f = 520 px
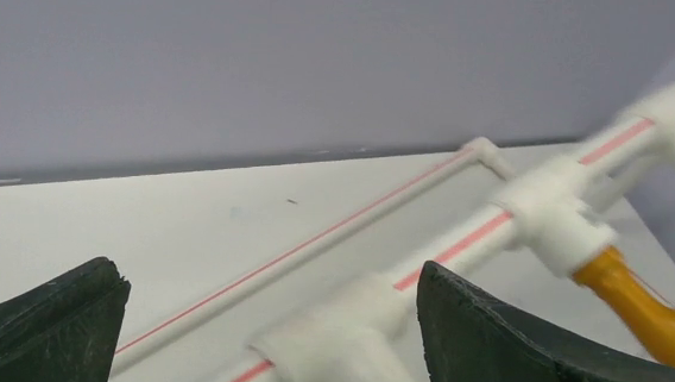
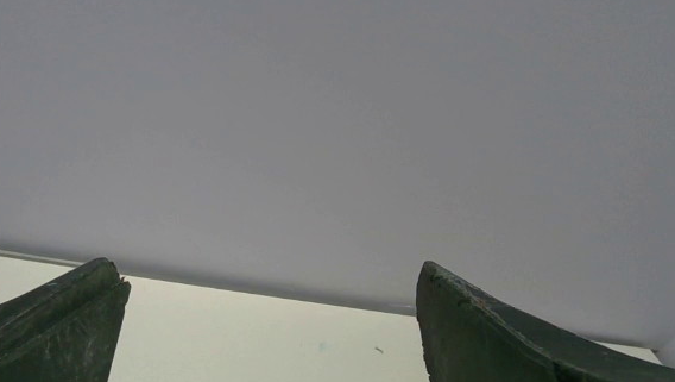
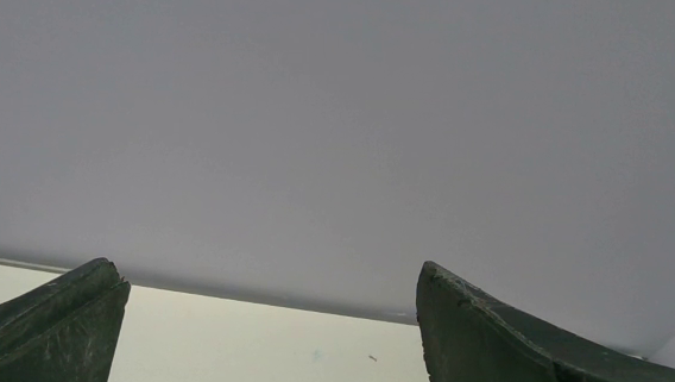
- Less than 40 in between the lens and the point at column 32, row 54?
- yes
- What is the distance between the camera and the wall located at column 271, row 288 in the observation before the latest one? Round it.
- 28 in
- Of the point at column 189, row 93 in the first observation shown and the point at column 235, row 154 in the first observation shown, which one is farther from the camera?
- the point at column 235, row 154 in the first observation shown
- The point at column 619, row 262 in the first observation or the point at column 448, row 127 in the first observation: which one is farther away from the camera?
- the point at column 448, row 127 in the first observation
